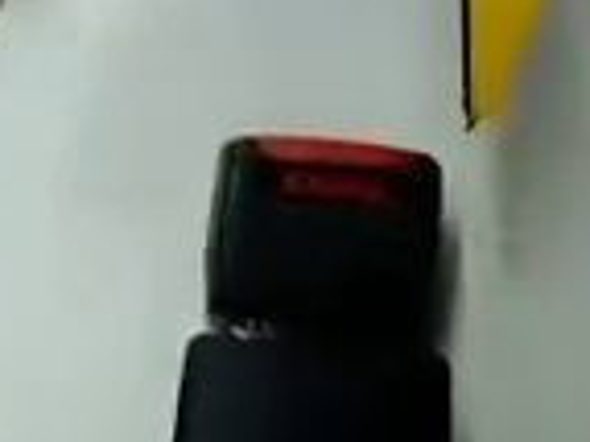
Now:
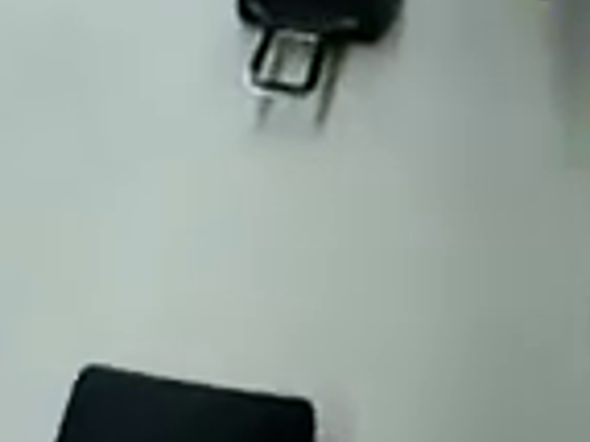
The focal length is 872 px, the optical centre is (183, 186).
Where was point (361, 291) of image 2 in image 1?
out of view
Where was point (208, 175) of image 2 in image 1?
out of view
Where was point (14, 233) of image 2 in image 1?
out of view
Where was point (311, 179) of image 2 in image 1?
out of view
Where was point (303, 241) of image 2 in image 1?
out of view
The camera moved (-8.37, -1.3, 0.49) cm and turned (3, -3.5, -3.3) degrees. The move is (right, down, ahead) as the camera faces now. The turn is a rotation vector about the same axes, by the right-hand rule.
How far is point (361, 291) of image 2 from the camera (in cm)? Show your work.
Same point in image 1: out of view, so can't triangulate
Depth by eye ≈ 22.0 cm
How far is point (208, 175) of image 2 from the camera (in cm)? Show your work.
Same point in image 1: out of view, so can't triangulate
Depth by eye ≈ 24.9 cm
